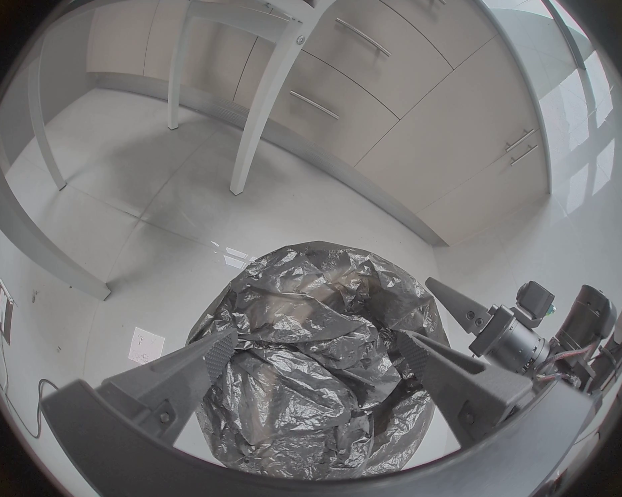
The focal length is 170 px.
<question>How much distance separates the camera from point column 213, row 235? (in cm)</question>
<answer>around 35.0 centimeters</answer>
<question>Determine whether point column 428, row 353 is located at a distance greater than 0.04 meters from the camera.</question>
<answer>yes</answer>
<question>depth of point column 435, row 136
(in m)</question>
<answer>around 0.409 meters</answer>
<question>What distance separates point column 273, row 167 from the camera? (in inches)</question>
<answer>around 20.9 inches</answer>
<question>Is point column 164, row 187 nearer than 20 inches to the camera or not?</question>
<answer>yes</answer>
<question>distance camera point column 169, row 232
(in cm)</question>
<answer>around 30.0 centimeters</answer>
